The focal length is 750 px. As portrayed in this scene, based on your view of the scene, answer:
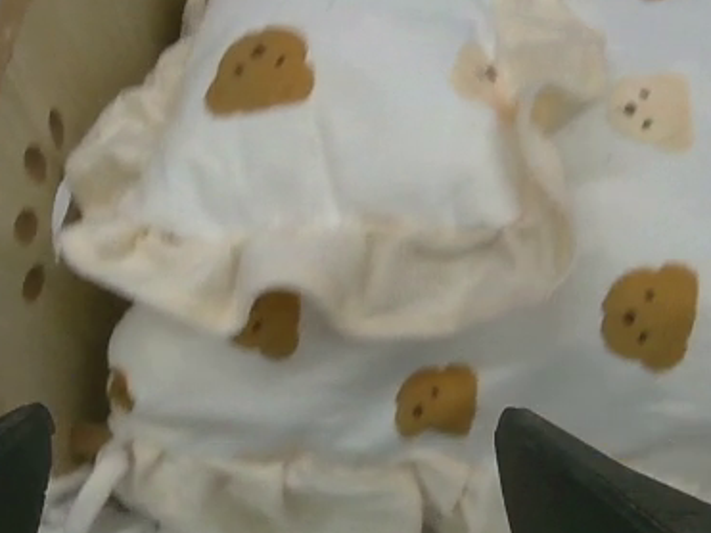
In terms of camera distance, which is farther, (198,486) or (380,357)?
(198,486)

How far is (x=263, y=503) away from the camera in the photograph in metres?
0.325

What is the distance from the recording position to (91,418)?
34.9 cm

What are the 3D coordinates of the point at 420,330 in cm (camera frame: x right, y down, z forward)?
(2.1, 2.2, 25.3)

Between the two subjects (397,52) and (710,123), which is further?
(710,123)

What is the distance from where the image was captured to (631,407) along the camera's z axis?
286mm

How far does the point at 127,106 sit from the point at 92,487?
0.521 ft

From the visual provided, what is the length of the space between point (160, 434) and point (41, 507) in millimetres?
180

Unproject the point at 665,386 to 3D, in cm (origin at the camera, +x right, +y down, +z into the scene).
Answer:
(11.4, 4.5, 28.0)

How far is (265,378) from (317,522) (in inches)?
4.05

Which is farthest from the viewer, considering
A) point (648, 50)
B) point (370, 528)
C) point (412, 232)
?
point (370, 528)

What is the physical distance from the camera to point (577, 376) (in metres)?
0.282

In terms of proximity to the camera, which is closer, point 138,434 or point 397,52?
point 397,52

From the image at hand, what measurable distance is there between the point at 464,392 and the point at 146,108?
0.169 meters

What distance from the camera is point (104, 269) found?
25.4 cm

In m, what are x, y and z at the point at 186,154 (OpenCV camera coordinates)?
(-0.059, -0.039, 0.261)

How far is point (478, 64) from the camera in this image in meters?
0.256

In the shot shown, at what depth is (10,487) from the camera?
0.397 feet

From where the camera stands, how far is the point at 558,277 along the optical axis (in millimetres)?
236

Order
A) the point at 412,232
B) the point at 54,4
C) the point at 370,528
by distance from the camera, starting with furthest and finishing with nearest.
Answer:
the point at 370,528 > the point at 54,4 > the point at 412,232

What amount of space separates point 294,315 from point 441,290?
0.066m

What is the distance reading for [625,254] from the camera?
0.905 feet

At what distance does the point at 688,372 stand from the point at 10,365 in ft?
0.829
